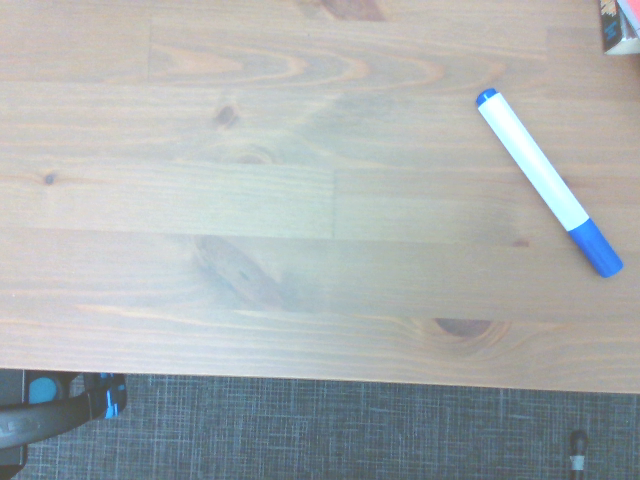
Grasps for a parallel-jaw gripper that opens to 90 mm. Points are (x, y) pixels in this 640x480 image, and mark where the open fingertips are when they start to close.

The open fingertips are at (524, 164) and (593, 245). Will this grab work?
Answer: No

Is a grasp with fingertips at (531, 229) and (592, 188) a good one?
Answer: Yes

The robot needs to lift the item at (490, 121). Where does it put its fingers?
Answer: [[518, 201], [569, 166]]

